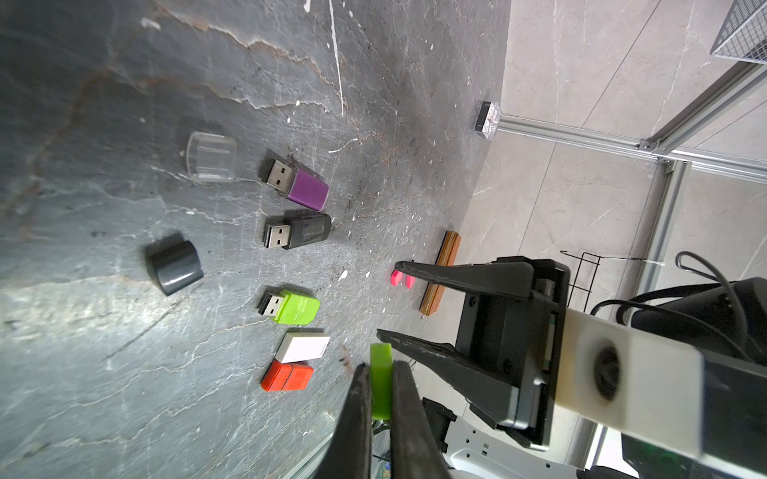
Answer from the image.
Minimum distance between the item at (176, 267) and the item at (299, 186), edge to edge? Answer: 4.1 cm.
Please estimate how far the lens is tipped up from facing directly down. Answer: 69°.
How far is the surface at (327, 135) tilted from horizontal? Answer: 0°.
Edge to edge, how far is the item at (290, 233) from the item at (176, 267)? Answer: 3.5 cm.
